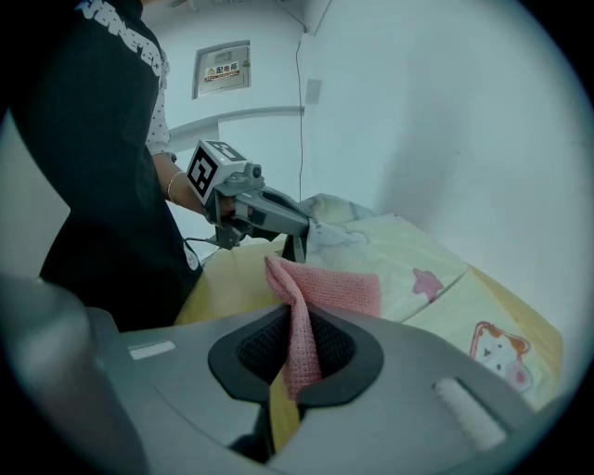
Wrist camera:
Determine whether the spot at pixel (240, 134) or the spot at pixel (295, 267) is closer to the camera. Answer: spot at pixel (295, 267)
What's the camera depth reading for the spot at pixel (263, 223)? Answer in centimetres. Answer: 16.8
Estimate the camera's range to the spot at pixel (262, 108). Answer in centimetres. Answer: 79.6
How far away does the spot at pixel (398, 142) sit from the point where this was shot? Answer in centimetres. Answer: 35.8
